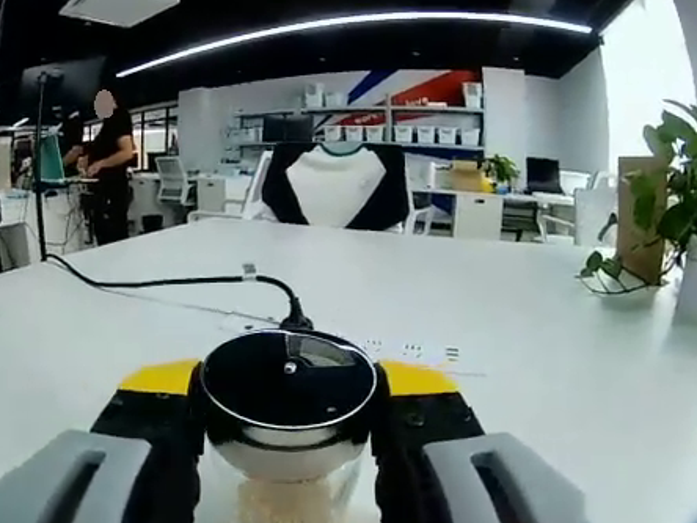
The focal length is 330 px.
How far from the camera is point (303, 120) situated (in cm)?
350.1

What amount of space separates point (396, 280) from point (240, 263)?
280 millimetres

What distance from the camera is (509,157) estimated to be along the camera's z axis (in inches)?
165.74

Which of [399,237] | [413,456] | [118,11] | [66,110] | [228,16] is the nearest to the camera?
[413,456]

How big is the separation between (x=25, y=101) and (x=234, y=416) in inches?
85.23

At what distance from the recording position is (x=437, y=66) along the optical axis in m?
4.398

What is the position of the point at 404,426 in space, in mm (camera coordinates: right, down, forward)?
(15, 41, 74)

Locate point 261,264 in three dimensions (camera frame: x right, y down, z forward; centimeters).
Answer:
(-15.7, 0.7, 58.6)

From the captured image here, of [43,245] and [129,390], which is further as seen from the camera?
[43,245]

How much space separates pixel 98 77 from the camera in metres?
1.225

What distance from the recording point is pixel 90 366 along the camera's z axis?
0.753 ft

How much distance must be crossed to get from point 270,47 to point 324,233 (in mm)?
4814

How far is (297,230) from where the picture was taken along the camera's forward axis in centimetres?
88.5

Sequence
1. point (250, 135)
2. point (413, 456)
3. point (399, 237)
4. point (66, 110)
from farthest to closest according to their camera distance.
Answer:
point (250, 135) > point (66, 110) > point (399, 237) > point (413, 456)

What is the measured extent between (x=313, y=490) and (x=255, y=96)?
19.712 ft

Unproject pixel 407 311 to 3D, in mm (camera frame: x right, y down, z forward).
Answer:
(78, 66, 427)

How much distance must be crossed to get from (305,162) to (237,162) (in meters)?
4.801

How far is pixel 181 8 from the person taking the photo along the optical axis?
2.583 meters

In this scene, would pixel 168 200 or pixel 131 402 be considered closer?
pixel 131 402

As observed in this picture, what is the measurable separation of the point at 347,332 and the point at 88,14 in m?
3.634

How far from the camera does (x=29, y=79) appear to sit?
0.963m

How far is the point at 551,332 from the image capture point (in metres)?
0.357

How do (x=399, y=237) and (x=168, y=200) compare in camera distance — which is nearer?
(x=399, y=237)
